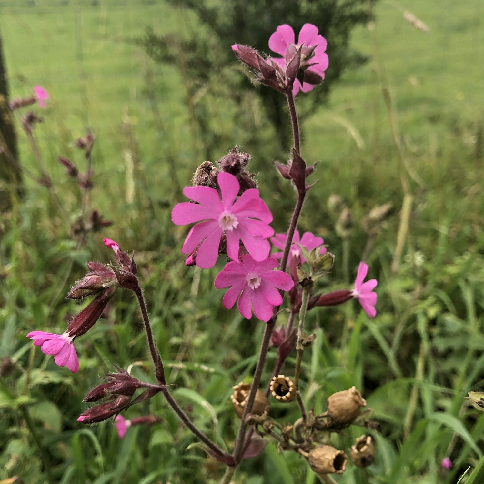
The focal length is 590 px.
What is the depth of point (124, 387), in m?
0.140
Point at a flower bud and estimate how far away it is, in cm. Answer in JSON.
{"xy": [92, 284], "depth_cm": 13.6}
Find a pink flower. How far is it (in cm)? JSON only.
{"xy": [224, 220], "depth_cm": 12.8}
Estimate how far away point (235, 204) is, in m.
0.127
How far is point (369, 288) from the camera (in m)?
0.159
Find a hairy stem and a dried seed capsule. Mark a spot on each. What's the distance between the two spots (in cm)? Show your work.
Hairy stem: pixel (301, 332), depth ≈ 13.7 cm
Dried seed capsule: pixel (345, 405), depth ≈ 14.3 cm
Difference across the image ≈ 2.2 cm
Depth difference = 14.3 - 13.7 = 0.6 cm
Distance = √(difference across the image² + depth difference²) = √(2.2² + 0.6²) = 2.3 cm
